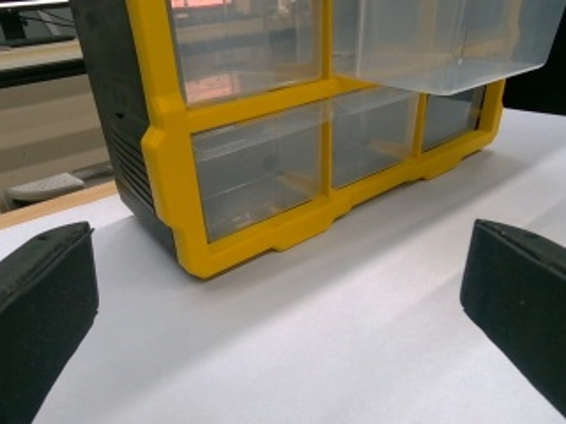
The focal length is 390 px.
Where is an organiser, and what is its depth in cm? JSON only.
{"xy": [428, 46], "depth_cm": 21.7}
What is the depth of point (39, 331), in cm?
7.0
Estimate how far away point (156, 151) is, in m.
0.215
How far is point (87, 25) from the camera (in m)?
0.270
